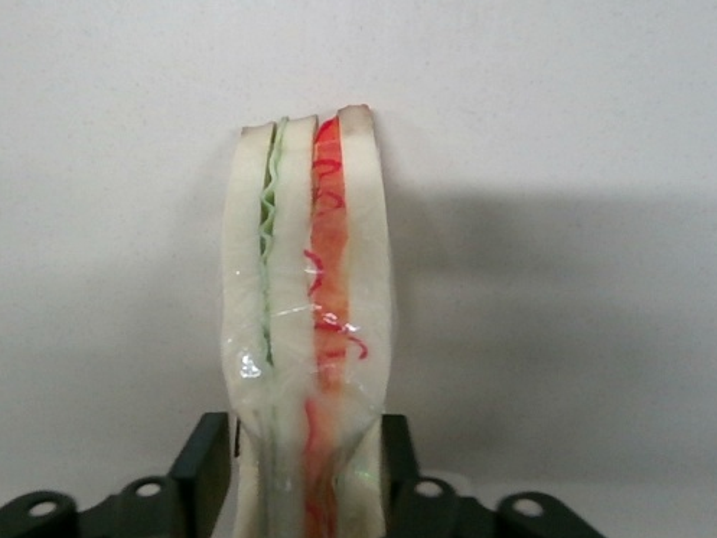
- sensor-to-pixel <126, 514> distance: 11 cm
- pixel <491, 352> to pixel <123, 506> depth separation: 11 cm
- est. distance pixel <2, 16> to pixel <462, 348>: 21 cm
- pixel <274, 420> vs pixel <2, 16> farther: pixel <2, 16>
- distance camera to pixel <462, 348>: 22 cm
- d(pixel <126, 514>, pixel <675, 303>): 20 cm
